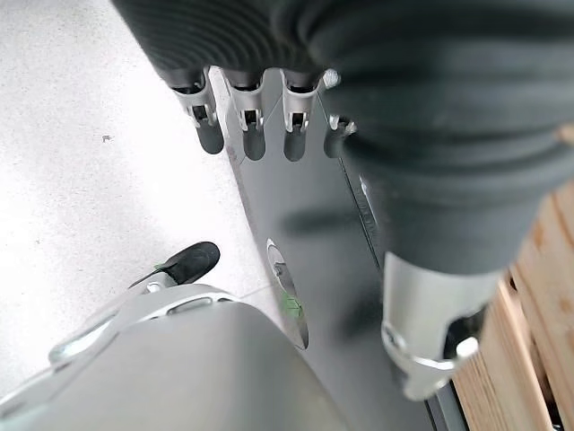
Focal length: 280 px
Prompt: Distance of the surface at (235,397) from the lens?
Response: Estimated at 13.1 cm.

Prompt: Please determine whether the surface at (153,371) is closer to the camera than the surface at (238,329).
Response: yes

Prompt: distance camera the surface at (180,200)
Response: Looks like 83.6 cm.

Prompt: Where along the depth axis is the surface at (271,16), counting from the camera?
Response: That's 6.2 cm.

